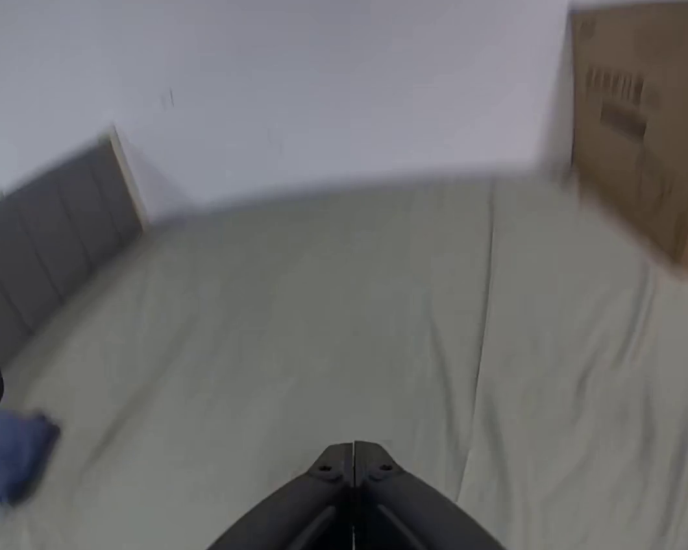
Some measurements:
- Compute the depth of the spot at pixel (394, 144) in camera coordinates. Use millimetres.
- That's 1062 millimetres.
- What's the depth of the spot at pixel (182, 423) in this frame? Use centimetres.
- Looks like 45.6 centimetres.
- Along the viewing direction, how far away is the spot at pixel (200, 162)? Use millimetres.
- It's roughly 1168 millimetres from the lens.
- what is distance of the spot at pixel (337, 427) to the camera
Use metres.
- 0.416 metres, roughly.
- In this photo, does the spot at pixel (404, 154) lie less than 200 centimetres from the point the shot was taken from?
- Yes
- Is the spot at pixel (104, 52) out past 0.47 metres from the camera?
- Yes
